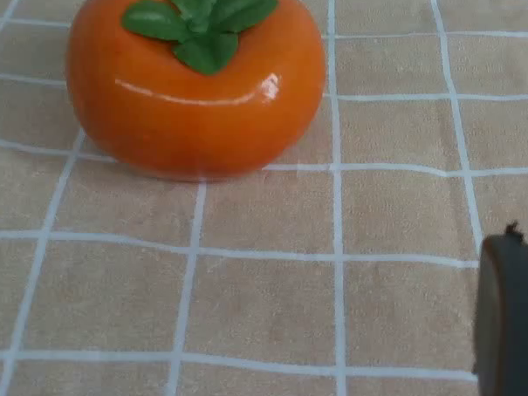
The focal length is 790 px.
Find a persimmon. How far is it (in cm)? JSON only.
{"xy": [196, 65], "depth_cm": 24.9}
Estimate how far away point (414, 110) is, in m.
0.316
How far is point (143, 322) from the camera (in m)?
0.242
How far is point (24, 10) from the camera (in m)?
0.358
